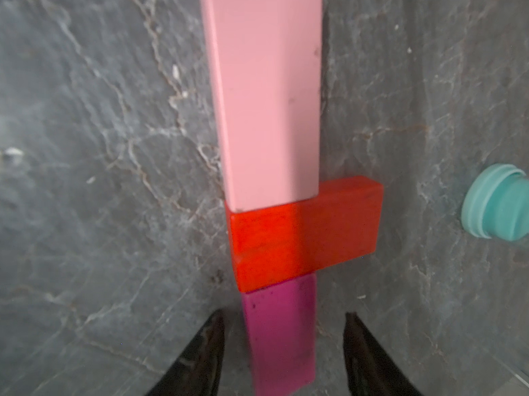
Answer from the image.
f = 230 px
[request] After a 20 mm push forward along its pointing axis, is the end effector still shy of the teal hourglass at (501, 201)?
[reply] yes
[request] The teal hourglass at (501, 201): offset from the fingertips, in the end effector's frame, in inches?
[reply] Go 4.5 in to the right, 1.2 in up and 1.8 in forward.
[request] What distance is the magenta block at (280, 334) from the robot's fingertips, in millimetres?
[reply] roughly 6 mm
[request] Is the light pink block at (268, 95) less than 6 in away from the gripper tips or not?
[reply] yes
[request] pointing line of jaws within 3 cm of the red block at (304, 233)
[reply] no
